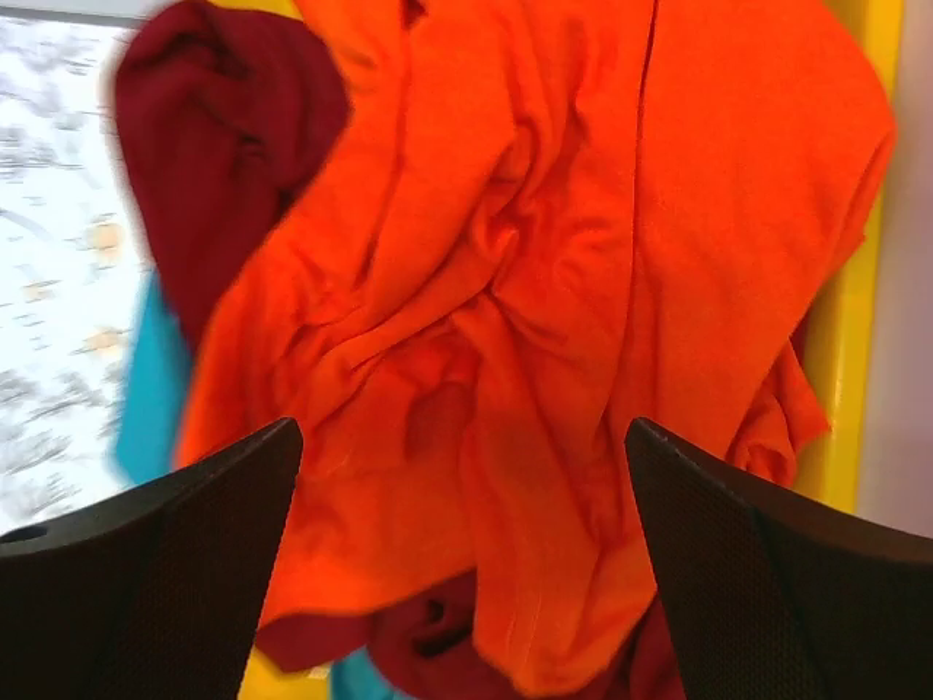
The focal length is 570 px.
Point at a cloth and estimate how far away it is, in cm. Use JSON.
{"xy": [578, 239], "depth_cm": 19.0}
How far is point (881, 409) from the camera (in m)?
0.195
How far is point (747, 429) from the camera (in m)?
0.197
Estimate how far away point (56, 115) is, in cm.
25.8
